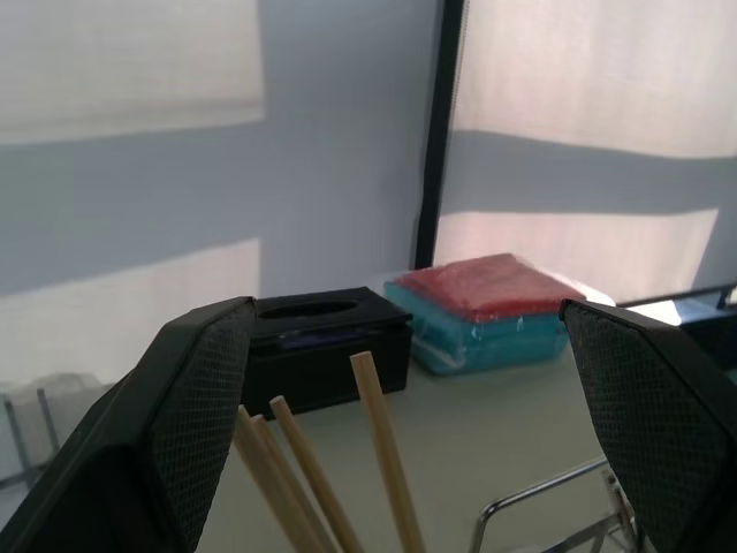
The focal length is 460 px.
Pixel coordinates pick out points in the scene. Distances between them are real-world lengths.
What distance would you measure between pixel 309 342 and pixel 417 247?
1.766ft

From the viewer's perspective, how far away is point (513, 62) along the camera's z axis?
2.903ft

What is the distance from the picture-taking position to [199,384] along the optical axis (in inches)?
2.82

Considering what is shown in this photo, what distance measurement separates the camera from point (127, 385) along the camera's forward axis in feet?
0.21

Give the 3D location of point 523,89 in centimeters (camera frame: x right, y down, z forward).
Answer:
(31.4, -38.4, 91.9)

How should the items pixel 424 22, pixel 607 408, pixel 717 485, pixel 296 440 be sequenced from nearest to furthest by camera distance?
pixel 717 485 < pixel 607 408 < pixel 296 440 < pixel 424 22

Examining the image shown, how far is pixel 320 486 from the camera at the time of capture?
0.542ft

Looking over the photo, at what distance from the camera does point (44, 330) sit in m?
0.64

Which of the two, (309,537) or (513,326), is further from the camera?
(513,326)

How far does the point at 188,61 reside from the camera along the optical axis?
2.083 ft

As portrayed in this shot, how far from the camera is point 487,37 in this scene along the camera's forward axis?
0.84 meters

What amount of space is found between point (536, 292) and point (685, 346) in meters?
0.58

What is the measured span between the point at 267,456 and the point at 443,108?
0.82 meters

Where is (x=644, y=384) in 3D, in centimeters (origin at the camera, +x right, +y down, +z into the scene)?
(4.5, 1.7, 7.3)

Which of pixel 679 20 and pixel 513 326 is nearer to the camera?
pixel 513 326

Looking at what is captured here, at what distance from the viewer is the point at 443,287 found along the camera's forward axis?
1.986ft

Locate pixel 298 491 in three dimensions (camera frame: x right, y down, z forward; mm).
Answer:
(-27, 82, 175)

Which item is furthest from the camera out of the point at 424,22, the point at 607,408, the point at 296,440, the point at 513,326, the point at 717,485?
the point at 424,22

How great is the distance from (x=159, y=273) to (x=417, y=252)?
1.649 ft

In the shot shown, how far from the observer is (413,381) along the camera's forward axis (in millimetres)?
558

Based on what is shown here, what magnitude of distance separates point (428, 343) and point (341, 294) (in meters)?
0.12

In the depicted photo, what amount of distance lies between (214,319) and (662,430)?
0.246 feet

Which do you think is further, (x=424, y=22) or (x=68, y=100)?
(x=424, y=22)
